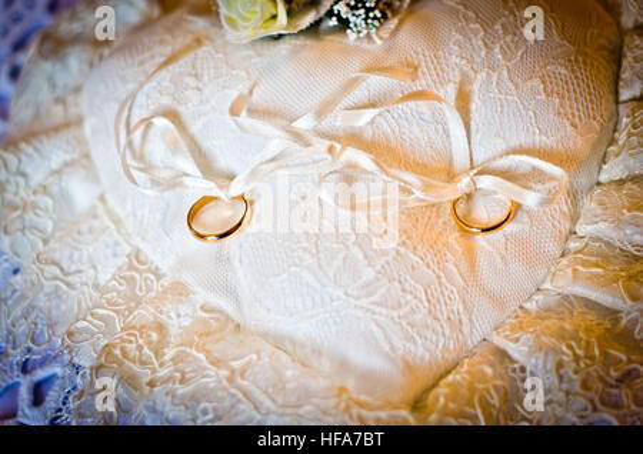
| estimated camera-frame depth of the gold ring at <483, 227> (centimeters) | 23.5 |
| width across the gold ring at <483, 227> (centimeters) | 1.9 |
